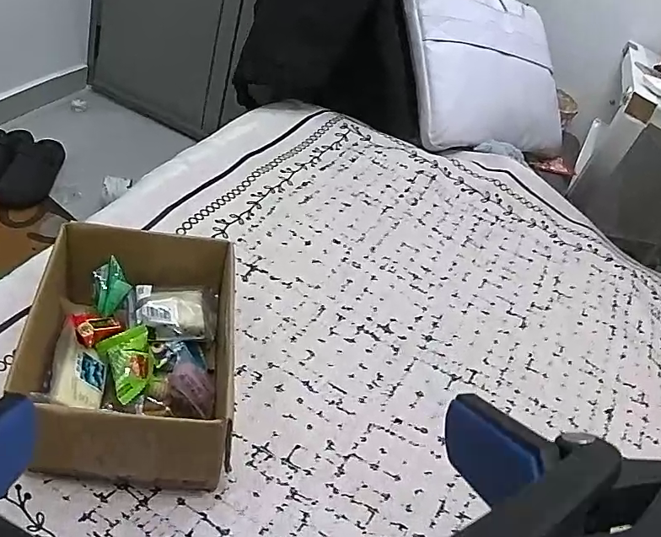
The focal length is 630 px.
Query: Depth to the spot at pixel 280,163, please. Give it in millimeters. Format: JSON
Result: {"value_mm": 819}
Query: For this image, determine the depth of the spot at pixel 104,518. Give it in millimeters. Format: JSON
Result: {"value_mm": 415}
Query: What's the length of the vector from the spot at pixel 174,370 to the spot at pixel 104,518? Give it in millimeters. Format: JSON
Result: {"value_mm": 131}
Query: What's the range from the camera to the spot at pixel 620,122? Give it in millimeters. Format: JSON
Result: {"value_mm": 819}
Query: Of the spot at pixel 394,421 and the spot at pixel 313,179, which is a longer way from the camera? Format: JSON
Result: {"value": "spot at pixel 313,179"}
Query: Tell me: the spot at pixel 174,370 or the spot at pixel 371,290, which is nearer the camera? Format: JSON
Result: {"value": "spot at pixel 174,370"}
